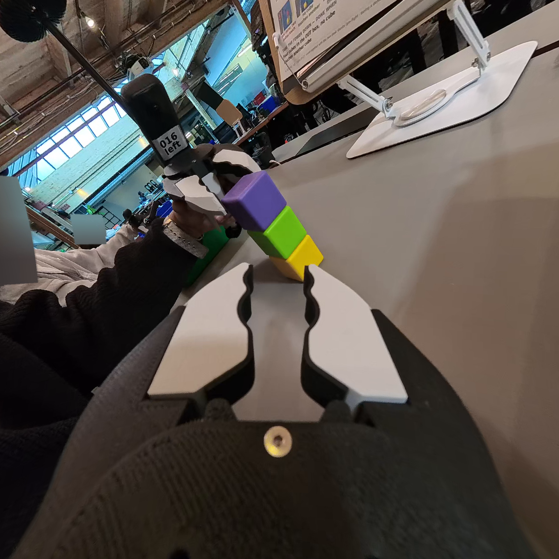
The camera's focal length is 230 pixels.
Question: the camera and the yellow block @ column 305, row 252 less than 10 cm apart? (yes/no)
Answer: no

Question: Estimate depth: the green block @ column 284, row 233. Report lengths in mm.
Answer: 244 mm from the camera.

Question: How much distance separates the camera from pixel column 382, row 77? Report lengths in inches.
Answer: It's 76.7 in away.

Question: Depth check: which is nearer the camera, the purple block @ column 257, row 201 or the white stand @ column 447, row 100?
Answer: the purple block

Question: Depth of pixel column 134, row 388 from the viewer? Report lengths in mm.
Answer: I'd say 64 mm.

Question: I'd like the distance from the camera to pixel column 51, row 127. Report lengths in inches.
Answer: It's about 177.9 in away.

